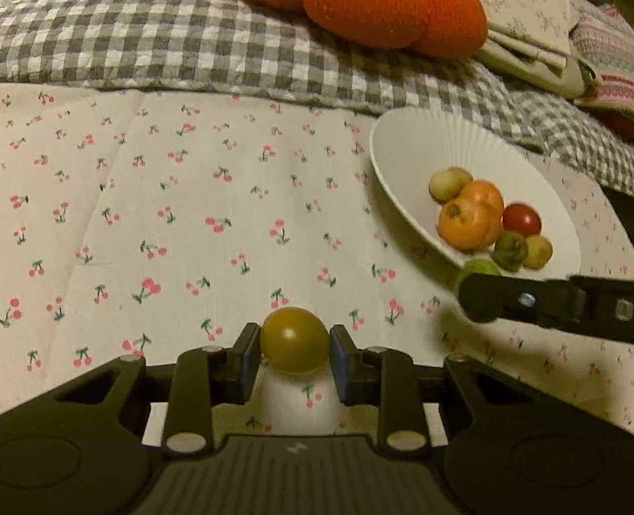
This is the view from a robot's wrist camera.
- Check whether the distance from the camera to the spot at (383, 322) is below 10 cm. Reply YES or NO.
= NO.
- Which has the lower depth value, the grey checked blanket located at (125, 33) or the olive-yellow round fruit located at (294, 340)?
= olive-yellow round fruit
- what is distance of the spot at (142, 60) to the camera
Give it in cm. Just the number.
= 28.6
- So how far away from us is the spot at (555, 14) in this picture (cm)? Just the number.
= 46.9
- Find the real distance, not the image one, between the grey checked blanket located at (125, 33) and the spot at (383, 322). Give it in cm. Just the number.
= 34.3
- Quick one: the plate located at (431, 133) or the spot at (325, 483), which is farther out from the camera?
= plate located at (431, 133)
